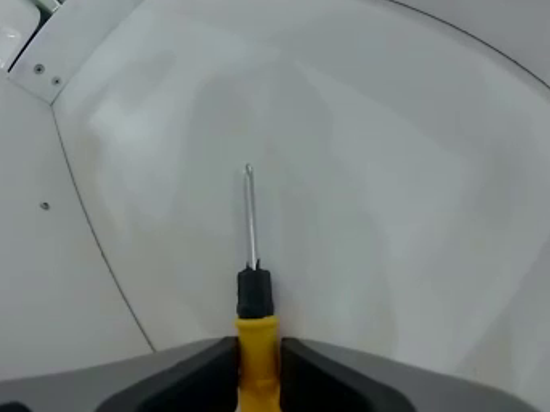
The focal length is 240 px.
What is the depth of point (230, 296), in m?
0.13
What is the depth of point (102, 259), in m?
0.17
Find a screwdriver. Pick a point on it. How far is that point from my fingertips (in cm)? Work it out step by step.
Where the fingertips would meet: at (244, 332), depth ≈ 10.7 cm
Screwdriver: at (254, 324), depth ≈ 10.7 cm
Forward = object depth - fingertip depth = 10.7 - 10.7 = 0.0 cm
Right of the fingertips ≈ 0.5 cm
Down from the fingertips ≈ -0.4 cm
Distance = sqrt(forward^2 + right^2 + down^2) = sqrt(0.0^2 + 0.5^2 + (-0.4)^2) = 0.6 cm
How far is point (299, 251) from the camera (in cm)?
12.6
